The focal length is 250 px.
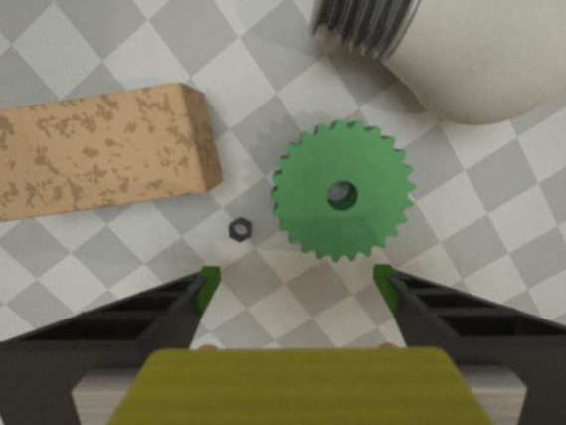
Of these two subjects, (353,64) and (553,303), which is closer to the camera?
(353,64)

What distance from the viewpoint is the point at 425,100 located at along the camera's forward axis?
0.080 metres

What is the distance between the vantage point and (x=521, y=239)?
117 millimetres

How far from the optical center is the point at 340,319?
13.4 cm

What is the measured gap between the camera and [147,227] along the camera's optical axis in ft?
0.401

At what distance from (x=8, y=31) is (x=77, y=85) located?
29 mm

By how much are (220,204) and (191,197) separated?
0.013 metres

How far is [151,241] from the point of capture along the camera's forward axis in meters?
0.124

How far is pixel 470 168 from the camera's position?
0.354ft

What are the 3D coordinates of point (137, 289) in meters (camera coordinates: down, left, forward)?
(0.038, 0.072, 0.132)

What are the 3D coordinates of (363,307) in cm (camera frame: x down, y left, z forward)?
(4.8, -4.1, 13.1)

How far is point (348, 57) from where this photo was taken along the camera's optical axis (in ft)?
0.319

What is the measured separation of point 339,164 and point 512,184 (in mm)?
83

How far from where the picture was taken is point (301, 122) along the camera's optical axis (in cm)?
10.5

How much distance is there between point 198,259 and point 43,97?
0.092 meters
